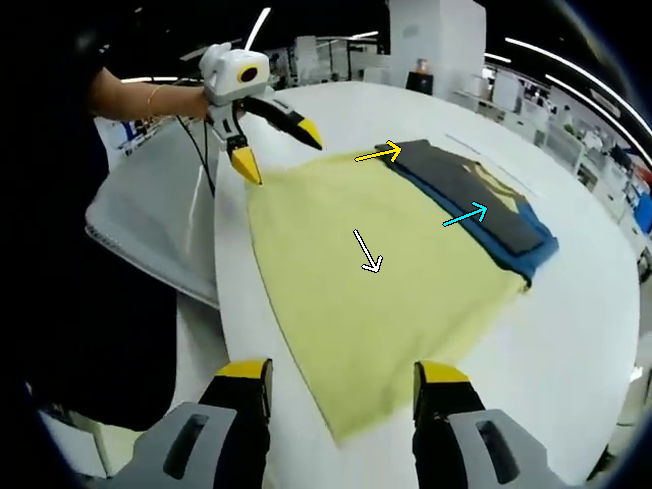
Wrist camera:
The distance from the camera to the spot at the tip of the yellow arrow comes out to 34.8 centimetres.
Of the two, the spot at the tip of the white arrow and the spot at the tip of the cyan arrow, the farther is the spot at the tip of the cyan arrow.
